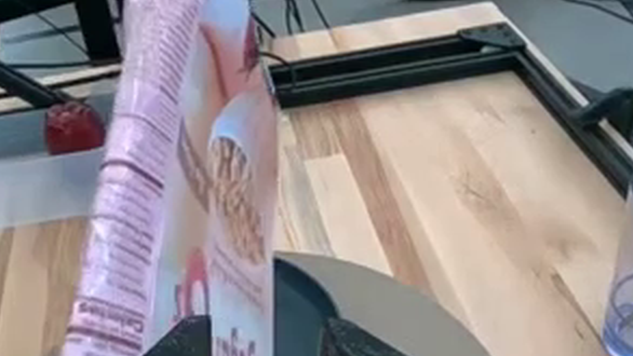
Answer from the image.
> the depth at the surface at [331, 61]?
Estimated at 90.1cm.
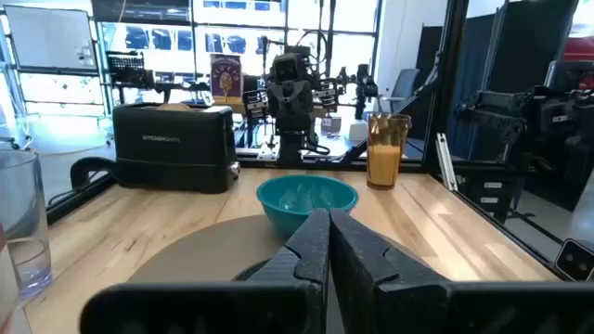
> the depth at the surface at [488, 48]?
Estimated at 309.6cm.
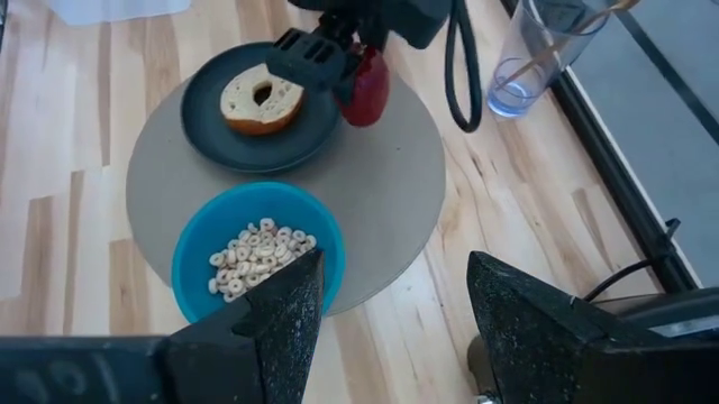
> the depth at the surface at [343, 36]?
Estimated at 27.8cm.
